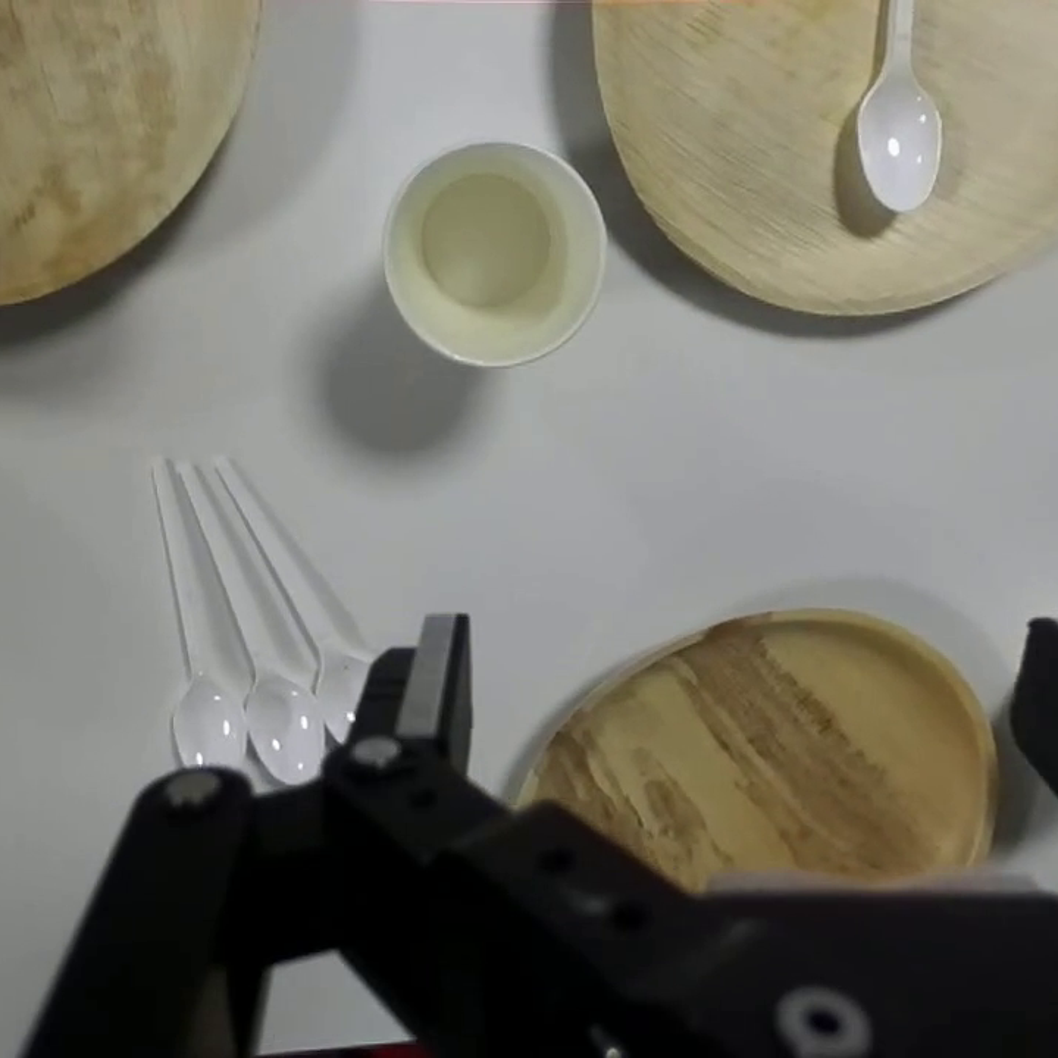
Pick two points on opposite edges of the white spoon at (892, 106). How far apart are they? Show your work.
Actual span ~ 3.2 cm
Opposite edges: (860, 106), (935, 106)
Span in the image = 935 - 860 = 75 px
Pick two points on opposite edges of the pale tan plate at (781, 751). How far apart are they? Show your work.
Actual span ~ 23.4 cm
Opposite edges: (539, 756), (992, 741)
Span in the image = sqrt((992 - 539)**2 + (756 - 741)**2) = 453 px
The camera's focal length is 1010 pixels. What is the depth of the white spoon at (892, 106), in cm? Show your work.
Depth = focal length * actual span / span in the image = 1010 * 3.2 / 75 = 43.1 cm
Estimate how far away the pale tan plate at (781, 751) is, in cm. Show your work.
Depth = focal length * actual span / span in the image = 1010 * 23.4 / 453 = 52.2 cm
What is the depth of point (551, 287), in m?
0.417
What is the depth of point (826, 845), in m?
0.548
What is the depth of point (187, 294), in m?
0.430
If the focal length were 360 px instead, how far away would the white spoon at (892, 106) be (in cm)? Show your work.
Depth = focal length * actual span / span in the image = 360 * 3.2 / 75 = 15.4 cm
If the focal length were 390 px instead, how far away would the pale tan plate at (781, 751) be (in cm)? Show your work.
Depth = focal length * actual span / span in the image = 390 * 23.4 / 453 = 20.1 cm
